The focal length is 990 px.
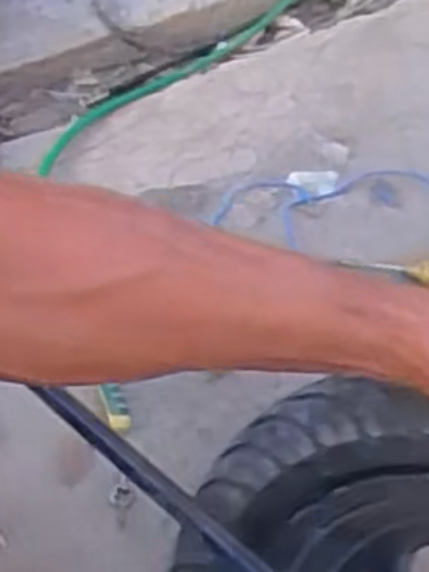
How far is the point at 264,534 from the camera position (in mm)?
563

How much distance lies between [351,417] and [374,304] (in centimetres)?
10.8

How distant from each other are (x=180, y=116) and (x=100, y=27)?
14.2 centimetres

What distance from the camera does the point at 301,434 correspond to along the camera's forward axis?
1.781 ft

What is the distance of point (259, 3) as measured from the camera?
106.9 cm

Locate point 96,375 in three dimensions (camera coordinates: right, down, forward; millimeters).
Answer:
(-50, 38, 425)

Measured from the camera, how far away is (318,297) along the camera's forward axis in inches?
16.99

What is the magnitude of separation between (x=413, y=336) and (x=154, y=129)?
0.58 metres

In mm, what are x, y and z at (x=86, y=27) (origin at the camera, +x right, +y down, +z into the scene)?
(-132, -266, 1024)

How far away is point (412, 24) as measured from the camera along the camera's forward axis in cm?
105.6

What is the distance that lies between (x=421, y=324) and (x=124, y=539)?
1.250 ft

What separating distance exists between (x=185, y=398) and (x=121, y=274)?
0.40m

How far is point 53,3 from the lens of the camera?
1040 millimetres

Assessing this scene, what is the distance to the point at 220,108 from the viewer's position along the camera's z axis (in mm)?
970

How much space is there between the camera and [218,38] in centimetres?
105.0

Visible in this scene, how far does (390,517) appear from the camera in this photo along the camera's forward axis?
0.54 m

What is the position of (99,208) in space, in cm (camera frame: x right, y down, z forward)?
(-4.8, -3.2, 41.3)
